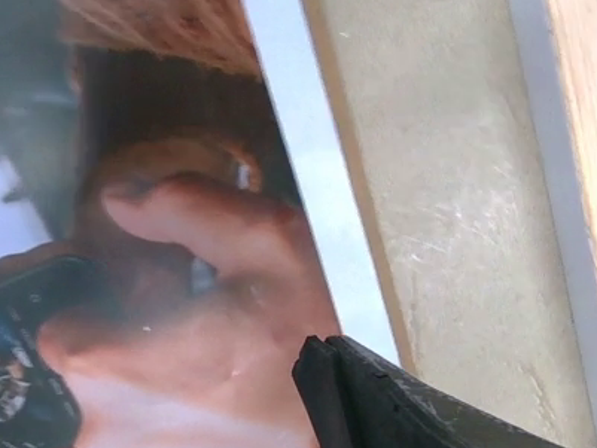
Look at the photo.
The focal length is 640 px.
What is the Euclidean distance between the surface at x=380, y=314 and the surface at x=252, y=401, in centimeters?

Roughly 6 centimeters.

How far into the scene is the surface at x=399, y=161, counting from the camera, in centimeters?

Maybe 22 centimeters.

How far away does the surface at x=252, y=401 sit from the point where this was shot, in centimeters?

Roughly 23 centimeters from the viewpoint.

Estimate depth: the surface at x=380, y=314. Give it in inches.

The surface at x=380, y=314 sits about 9 inches away.

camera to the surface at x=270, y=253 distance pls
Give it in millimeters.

The surface at x=270, y=253 sits about 217 millimeters away.

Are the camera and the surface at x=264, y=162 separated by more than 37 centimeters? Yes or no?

no

